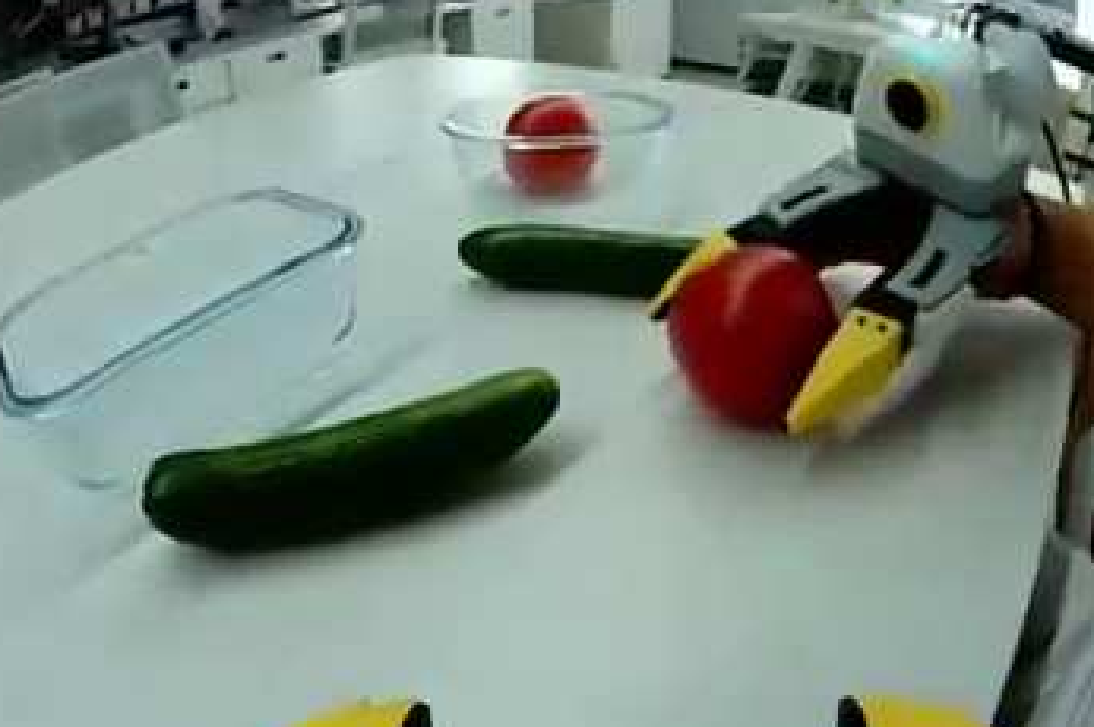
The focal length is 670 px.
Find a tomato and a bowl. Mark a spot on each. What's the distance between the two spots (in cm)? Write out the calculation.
Tomato: pixel (754, 317), depth ≈ 24.1 cm
Bowl: pixel (184, 336), depth ≈ 22.1 cm
Gap across the image ≈ 22.0 cm
Depth gap = 24.1 − 22.1 = 2.0 cm
Straight-line distance = √(gap across the image² + depth gap²) = √(22.0² + 2.0²) = 22.1 cm
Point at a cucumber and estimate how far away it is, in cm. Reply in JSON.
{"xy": [339, 478], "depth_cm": 20.7}
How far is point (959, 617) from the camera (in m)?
0.19
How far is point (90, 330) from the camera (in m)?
0.28
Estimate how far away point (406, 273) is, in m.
0.38
